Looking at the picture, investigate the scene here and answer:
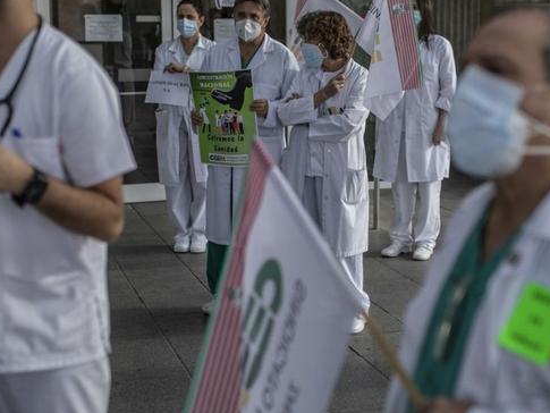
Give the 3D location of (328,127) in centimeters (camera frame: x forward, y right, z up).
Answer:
(607, 34, 50)

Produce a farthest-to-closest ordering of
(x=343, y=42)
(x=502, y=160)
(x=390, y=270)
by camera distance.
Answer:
(x=390, y=270), (x=343, y=42), (x=502, y=160)

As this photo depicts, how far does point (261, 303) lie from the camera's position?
2.41 m

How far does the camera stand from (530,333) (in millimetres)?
1631

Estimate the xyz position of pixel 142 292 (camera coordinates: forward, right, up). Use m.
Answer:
(7.24, -0.98, -0.63)

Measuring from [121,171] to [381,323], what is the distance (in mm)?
4035

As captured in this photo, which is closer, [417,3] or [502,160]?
[502,160]

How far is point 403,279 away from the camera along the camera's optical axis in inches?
298

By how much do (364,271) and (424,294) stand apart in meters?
5.89

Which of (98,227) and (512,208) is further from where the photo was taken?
(98,227)

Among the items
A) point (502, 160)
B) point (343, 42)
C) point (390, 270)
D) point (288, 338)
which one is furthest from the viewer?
point (390, 270)

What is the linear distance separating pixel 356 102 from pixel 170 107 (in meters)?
3.23

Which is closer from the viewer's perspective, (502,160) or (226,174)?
(502,160)

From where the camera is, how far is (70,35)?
10547 millimetres

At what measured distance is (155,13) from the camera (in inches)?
423

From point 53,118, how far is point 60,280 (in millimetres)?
421

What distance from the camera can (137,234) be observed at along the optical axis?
931 cm

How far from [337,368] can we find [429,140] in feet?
20.8

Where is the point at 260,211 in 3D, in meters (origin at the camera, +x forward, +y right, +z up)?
(2.45, -0.04, -0.01)

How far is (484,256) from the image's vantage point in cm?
187

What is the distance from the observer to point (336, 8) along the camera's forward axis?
23.5 ft

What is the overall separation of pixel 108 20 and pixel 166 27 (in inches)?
24.7

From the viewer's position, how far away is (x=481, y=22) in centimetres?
1324
